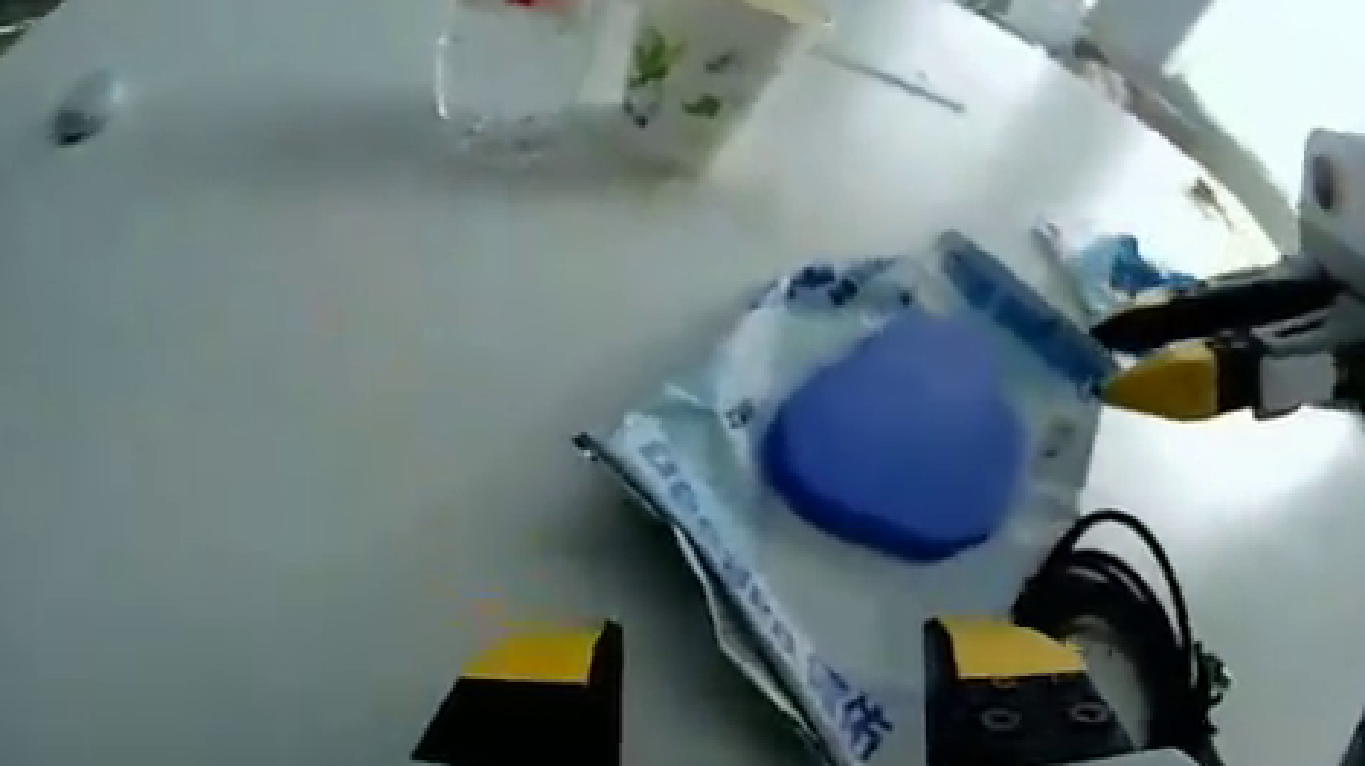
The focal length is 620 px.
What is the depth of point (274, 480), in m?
0.11
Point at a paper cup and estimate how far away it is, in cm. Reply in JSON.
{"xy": [724, 27], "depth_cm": 18.7}
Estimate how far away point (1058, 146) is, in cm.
55.7
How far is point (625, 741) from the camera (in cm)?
11.2
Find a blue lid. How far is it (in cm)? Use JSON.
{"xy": [898, 451], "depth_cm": 18.1}
